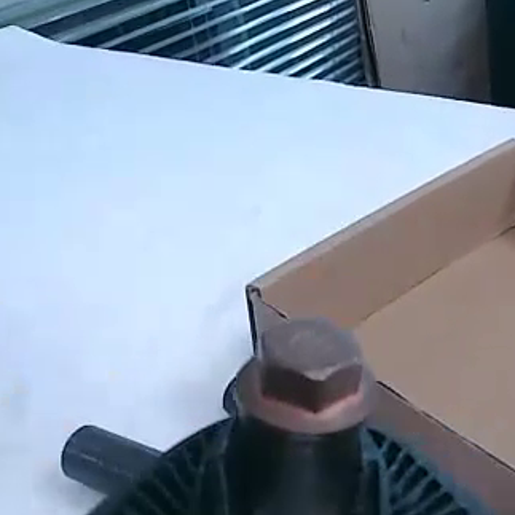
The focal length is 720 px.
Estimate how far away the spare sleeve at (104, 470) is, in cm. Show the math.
Physical size ≈ 1.7 cm
Edges: (97, 491), (118, 436)
Size in the image = √((118 - 97)² + (491 - 436)²) = 59 px
Distance from the camera = focal length × physical size / size in the image = 720 × 1.7 / 59 = 20.7 cm
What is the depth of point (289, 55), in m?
1.098
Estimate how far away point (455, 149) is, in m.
0.411
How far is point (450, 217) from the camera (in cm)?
29.2
